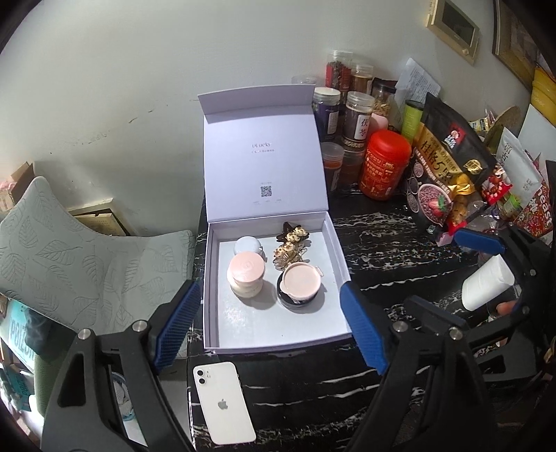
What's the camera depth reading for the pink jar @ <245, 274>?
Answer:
288 millimetres
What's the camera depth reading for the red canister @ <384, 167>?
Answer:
405 millimetres
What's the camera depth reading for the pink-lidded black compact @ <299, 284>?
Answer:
309 millimetres
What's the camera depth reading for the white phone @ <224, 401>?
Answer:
234 millimetres
